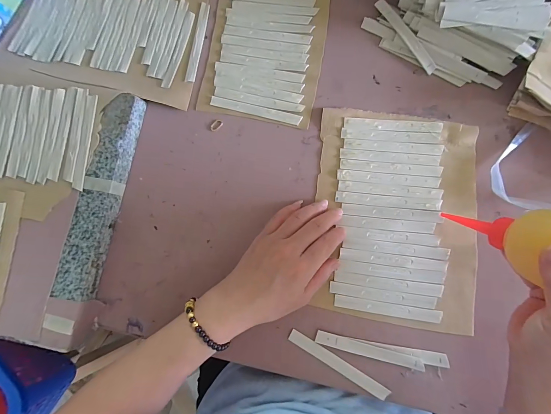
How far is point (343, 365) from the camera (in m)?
0.30
